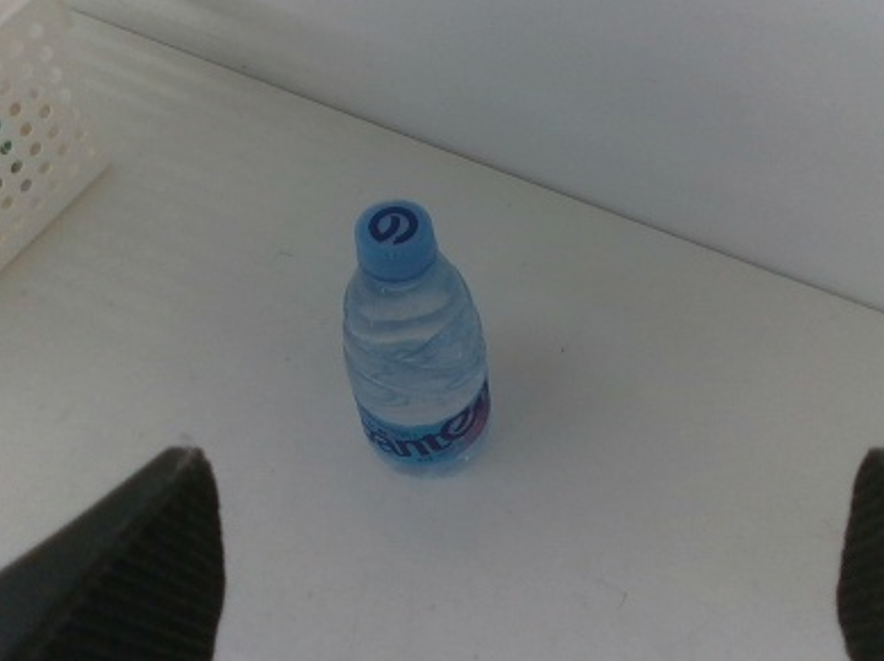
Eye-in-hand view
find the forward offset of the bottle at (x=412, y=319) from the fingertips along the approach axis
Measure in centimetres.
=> Approximately 29.3 cm.
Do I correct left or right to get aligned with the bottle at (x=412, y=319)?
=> I'm going with left.
